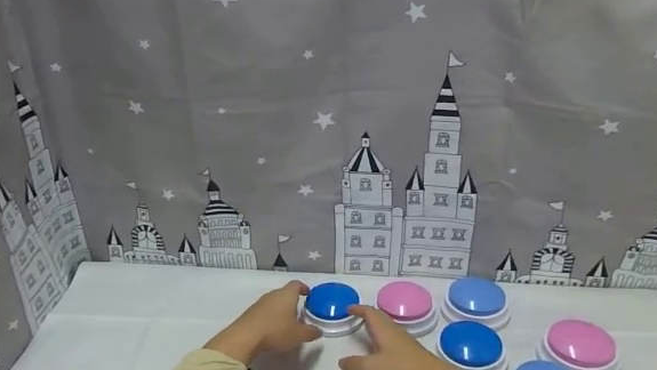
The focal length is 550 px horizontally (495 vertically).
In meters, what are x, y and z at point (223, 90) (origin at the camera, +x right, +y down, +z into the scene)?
(-0.129, -0.129, 0.669)

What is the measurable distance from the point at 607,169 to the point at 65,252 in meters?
0.75

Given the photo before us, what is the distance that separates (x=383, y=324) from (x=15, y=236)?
45.5 cm

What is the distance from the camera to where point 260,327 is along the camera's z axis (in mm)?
566

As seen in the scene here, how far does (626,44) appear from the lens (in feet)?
1.97

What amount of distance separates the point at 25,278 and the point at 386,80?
53.0 cm

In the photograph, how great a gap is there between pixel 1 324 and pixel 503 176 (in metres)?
0.65

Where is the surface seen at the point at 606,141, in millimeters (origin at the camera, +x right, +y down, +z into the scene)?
(321, -56, 654)

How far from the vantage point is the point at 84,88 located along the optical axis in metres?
0.71

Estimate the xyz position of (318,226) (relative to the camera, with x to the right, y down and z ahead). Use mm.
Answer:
(-14, 65, 779)

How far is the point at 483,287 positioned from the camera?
728 millimetres

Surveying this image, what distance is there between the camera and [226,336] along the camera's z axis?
548 millimetres

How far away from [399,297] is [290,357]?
16.5cm

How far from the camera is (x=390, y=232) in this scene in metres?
0.78

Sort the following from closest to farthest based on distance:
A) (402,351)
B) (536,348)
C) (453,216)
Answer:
(402,351) → (536,348) → (453,216)

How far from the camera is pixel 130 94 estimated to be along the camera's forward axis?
2.259 ft

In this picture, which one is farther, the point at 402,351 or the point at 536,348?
the point at 536,348

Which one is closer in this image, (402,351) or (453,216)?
(402,351)

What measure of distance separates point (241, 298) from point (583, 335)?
17.21 inches

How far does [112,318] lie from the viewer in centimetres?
73.7

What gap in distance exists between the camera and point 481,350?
660mm

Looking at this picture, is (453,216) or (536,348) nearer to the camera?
(536,348)

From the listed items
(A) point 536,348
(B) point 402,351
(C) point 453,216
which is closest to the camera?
(B) point 402,351
